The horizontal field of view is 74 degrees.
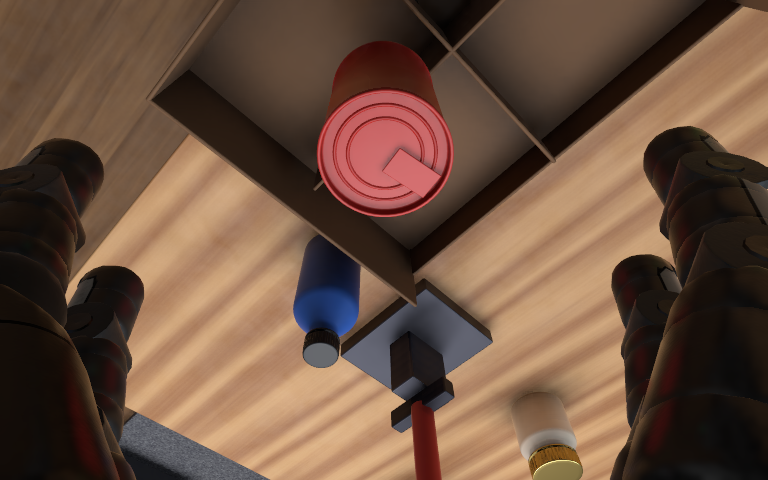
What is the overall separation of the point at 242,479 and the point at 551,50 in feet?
6.229

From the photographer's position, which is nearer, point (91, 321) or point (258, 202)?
point (91, 321)

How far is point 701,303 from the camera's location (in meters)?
0.067

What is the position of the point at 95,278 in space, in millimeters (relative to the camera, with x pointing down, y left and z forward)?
(10, 77, 136)

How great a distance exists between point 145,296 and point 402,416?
0.271m

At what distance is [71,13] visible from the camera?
1.039 metres

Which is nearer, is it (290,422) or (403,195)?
(403,195)

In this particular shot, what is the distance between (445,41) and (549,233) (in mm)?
219

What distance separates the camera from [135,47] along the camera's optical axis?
3.529 feet

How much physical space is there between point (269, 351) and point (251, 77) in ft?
0.936

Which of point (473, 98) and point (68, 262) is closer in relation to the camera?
point (68, 262)

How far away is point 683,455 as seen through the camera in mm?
48

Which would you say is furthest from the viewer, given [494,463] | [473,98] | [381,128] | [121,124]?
[121,124]

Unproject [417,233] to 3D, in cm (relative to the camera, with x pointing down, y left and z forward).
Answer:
(-0.6, -3.0, 45.8)

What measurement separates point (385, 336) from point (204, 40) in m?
0.306

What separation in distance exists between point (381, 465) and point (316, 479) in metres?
0.088

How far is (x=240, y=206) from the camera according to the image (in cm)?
44.5

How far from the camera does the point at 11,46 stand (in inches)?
42.15

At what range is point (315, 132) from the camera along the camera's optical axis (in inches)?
15.98

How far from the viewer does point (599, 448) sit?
634 mm

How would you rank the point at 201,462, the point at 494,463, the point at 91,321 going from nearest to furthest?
the point at 91,321
the point at 494,463
the point at 201,462

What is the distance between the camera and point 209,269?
48.0 centimetres

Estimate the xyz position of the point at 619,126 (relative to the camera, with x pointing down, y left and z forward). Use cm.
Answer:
(-9.1, -18.9, 41.1)
